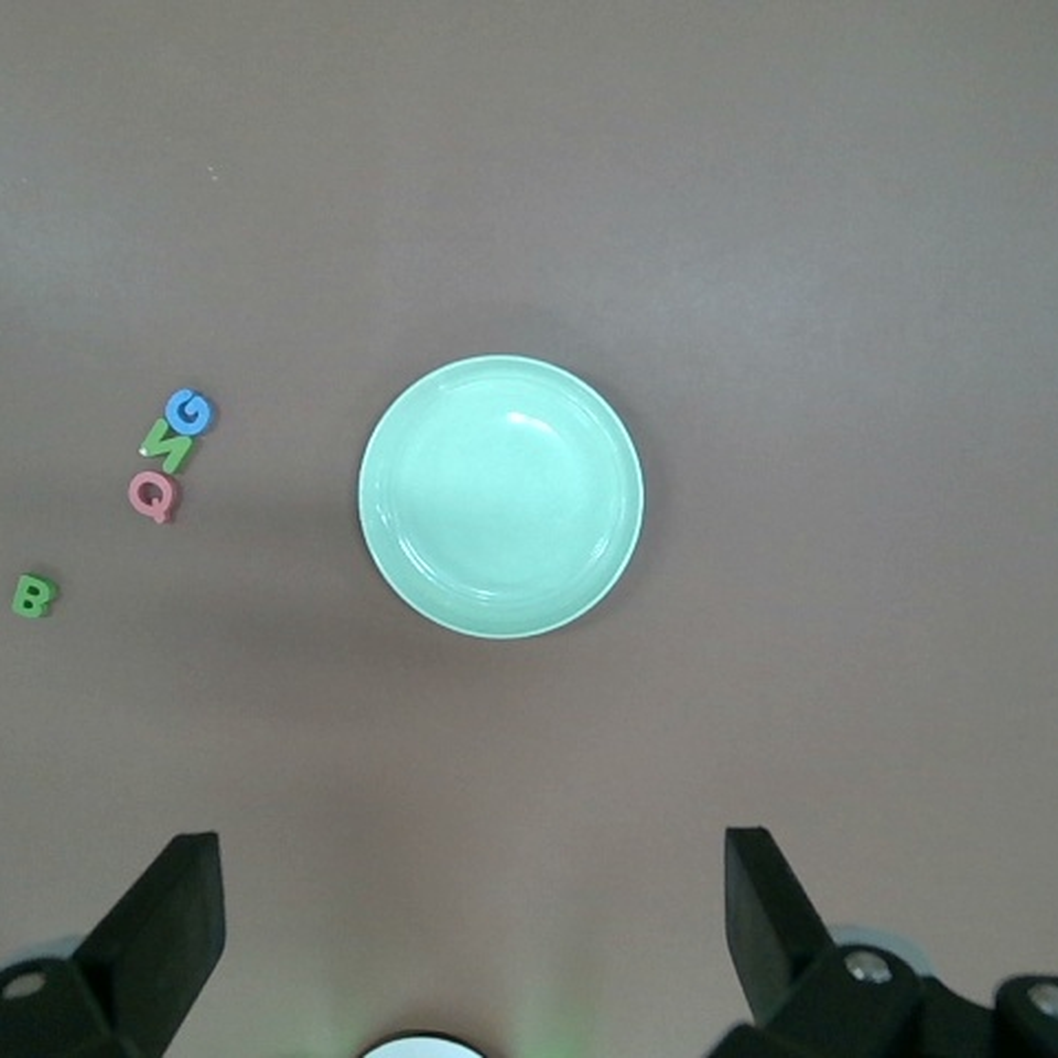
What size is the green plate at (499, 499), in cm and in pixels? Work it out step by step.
Physical size ≈ 20.0 cm
Opposite edges: (358, 497), (644, 497)
Size in pixels = 644 − 358 = 286 px
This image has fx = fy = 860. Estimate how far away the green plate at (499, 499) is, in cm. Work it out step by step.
Depth = focal length × physical size ÷ size in pixels = 860 × 20.0 ÷ 286 = 60.1 cm
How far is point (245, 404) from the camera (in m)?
0.615
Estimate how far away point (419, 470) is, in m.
0.613
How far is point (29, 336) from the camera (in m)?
0.613
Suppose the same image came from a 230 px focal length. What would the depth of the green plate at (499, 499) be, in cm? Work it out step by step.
Depth = focal length × physical size ÷ size in pixels = 230 × 20.0 ÷ 286 = 16.1 cm
